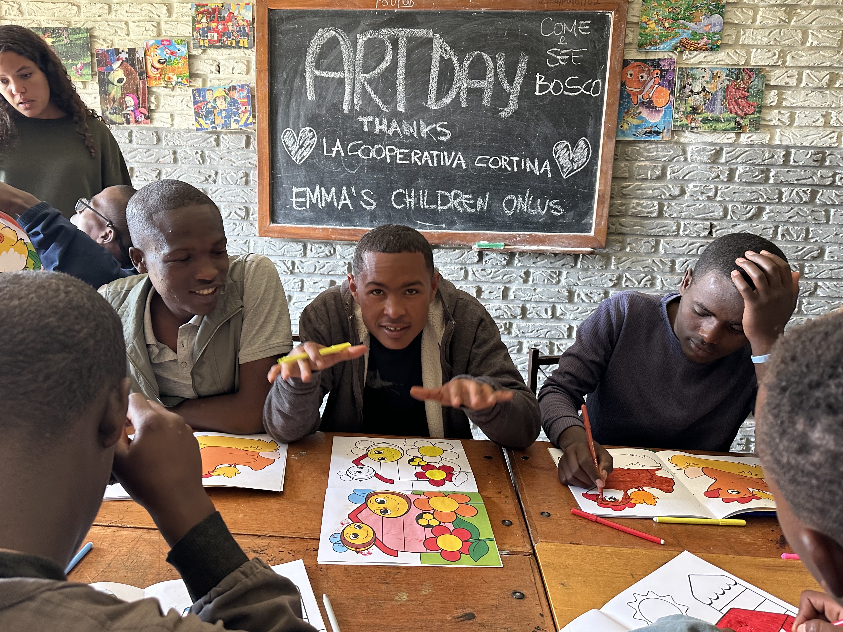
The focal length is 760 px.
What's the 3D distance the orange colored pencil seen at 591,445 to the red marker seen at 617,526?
0.19 m
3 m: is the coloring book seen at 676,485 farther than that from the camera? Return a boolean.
false
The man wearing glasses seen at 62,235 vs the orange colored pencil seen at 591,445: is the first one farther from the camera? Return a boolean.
true
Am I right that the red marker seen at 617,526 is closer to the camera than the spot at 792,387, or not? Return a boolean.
false
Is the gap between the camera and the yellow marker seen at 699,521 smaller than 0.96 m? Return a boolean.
false
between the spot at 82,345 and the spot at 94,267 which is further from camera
the spot at 94,267
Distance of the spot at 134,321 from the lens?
1.54 m
